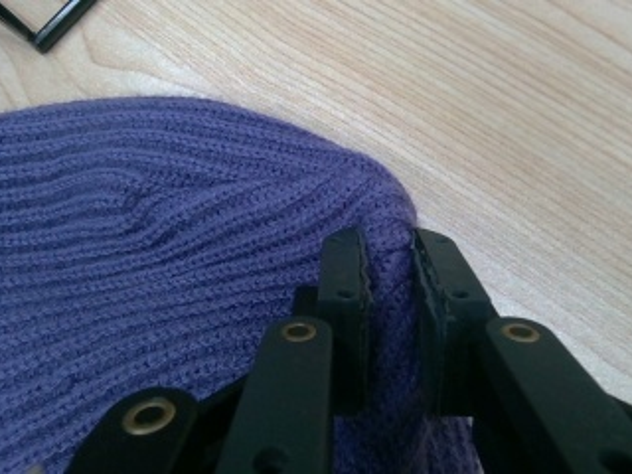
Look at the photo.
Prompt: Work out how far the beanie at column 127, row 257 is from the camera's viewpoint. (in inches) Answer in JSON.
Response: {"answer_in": 4.4}

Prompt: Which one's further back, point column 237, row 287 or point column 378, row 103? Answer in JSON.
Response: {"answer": "point column 378, row 103"}

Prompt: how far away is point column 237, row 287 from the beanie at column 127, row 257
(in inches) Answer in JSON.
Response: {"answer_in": 1.2}

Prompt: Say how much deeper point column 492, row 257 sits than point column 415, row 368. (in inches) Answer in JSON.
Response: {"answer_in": 1.0}

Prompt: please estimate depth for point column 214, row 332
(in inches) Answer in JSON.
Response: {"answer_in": 4.0}

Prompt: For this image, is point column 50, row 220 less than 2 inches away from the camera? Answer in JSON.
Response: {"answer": false}

